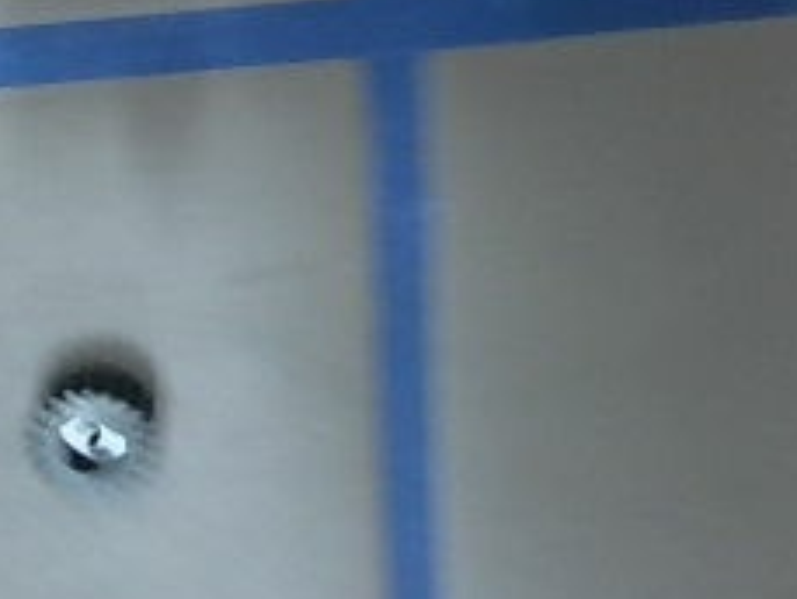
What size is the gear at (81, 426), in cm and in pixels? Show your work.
Real size ~ 2.1 cm
Endpoints: (33, 426), (154, 426)
Apparent size = 154 - 33 = 121 px
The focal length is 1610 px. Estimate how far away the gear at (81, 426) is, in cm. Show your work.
Distance from the camera = focal length * real size / apparent size = 1610 * 2.1 / 121 = 27.9 cm
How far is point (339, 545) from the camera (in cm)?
27.9
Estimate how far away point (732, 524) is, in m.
0.28
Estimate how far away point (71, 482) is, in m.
0.27
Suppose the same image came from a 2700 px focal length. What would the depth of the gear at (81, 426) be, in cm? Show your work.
Distance from the camera = focal length * real size / apparent size = 2700 * 2.1 / 121 = 46.9 cm
